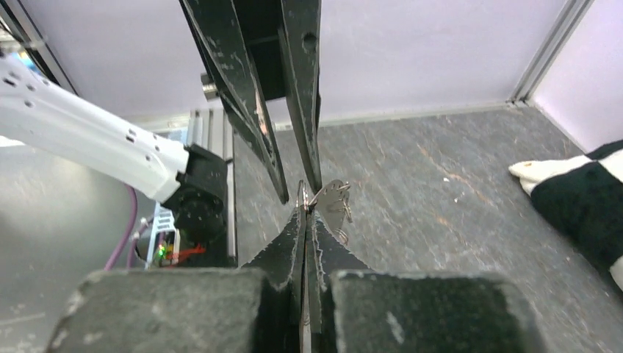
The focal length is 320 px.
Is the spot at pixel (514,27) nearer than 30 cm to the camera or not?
no

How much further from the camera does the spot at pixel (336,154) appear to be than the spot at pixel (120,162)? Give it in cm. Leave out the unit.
28.0

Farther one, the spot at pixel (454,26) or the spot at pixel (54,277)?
spot at pixel (454,26)

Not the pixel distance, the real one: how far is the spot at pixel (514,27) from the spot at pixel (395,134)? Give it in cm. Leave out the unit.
34.4

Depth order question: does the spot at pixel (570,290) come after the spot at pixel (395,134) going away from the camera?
no

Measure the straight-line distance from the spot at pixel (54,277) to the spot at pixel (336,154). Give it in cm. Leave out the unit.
48.1

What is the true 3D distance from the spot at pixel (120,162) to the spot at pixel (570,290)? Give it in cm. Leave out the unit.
61.2

